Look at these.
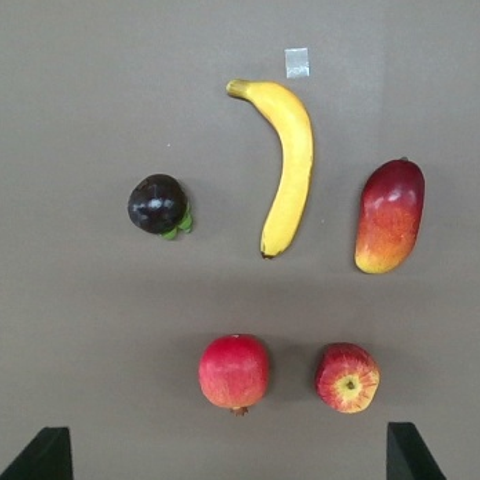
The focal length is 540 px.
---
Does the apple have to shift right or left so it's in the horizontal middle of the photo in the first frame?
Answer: left
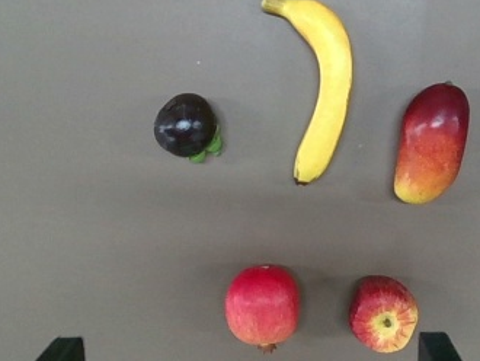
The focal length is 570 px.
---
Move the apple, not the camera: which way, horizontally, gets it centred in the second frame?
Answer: left
